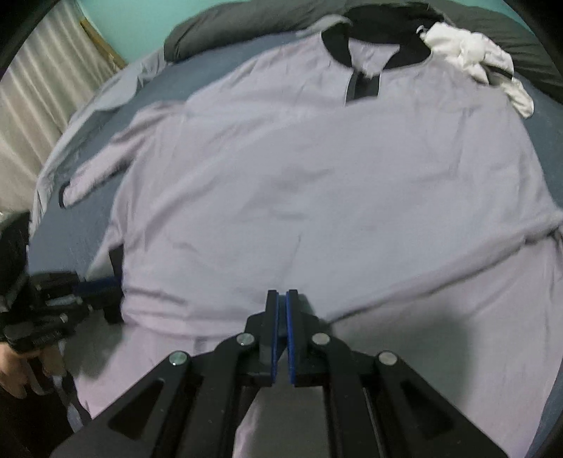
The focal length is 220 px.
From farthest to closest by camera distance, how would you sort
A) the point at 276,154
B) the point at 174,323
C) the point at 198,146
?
1. the point at 198,146
2. the point at 276,154
3. the point at 174,323

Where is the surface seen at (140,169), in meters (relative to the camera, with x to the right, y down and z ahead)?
(-0.167, -0.087, 0.211)

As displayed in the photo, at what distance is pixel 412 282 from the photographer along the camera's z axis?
98 mm

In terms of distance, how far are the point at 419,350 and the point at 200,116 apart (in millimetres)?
289

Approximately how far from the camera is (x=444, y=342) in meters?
0.084

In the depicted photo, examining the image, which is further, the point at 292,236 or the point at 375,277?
the point at 292,236

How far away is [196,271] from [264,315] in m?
0.068

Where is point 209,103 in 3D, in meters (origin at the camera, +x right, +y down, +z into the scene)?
(-0.097, -0.187, 0.241)

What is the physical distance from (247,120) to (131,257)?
6.76 inches

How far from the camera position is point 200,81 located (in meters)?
0.372

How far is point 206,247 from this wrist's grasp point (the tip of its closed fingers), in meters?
0.063

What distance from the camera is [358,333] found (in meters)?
0.102

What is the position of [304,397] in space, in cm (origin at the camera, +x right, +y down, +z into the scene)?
(1.3, 8.3, 9.5)

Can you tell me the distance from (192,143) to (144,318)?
177 millimetres

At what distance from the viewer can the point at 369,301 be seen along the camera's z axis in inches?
4.05

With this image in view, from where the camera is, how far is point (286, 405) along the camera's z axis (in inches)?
3.72

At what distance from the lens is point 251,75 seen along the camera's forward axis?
24.7 cm

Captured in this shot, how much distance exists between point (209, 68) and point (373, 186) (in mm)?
567

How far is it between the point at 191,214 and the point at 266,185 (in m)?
0.065

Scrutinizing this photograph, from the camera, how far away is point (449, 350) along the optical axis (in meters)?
0.081

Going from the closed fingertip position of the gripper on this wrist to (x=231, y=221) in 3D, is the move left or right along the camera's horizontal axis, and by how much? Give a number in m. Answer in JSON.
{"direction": "left", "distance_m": 0.035}

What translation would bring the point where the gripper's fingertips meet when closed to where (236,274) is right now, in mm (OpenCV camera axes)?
(-28, -17, 0)

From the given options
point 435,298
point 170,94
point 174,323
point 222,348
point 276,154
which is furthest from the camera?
point 170,94

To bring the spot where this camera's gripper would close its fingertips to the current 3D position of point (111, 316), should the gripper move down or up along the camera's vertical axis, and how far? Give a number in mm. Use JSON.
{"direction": "down", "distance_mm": 35}

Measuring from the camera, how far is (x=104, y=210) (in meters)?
0.236

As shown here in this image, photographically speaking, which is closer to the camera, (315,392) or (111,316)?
(315,392)

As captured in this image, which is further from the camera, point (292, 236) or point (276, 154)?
point (276, 154)
